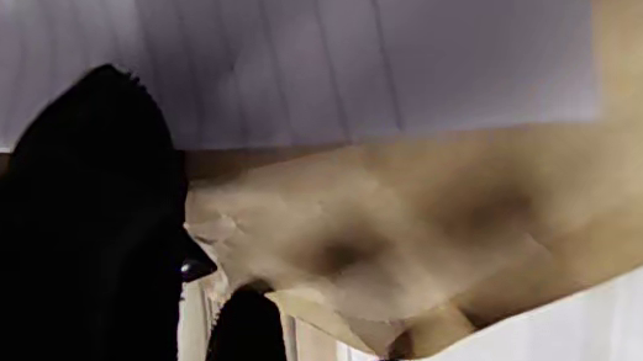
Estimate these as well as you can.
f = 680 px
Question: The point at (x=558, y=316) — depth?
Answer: The depth is 51.7 cm.

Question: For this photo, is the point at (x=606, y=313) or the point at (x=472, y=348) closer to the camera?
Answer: The point at (x=606, y=313), it seems.

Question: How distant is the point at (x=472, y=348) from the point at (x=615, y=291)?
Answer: approx 13.6 cm

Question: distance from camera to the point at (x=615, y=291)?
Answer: Depth: 48.4 cm.

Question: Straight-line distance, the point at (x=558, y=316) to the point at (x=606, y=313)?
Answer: ~3.5 cm

